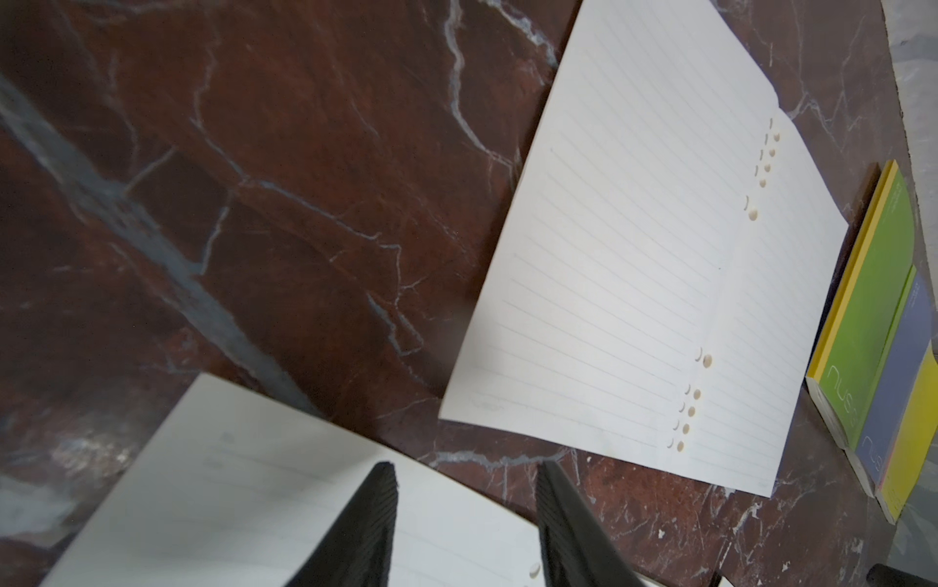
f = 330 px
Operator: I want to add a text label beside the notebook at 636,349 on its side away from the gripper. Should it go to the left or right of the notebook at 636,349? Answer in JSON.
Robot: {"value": "right"}
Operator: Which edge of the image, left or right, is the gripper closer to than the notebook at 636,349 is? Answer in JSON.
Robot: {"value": "left"}
